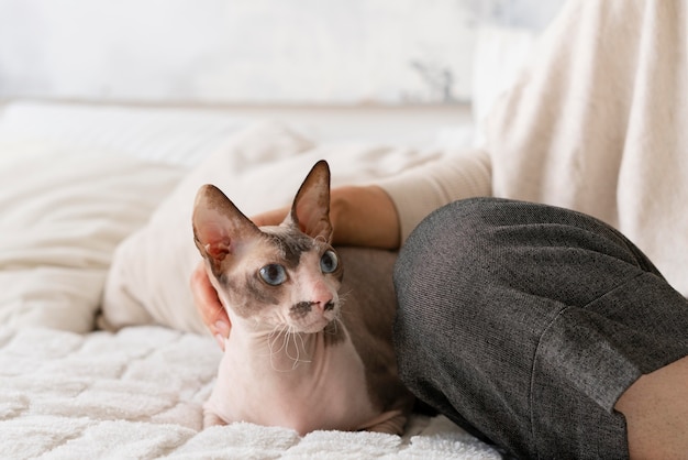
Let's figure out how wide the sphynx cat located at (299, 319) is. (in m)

0.176 m

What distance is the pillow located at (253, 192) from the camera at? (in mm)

1756 mm

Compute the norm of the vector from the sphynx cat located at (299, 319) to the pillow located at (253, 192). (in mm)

576 mm

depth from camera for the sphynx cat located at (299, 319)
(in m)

1.199 m

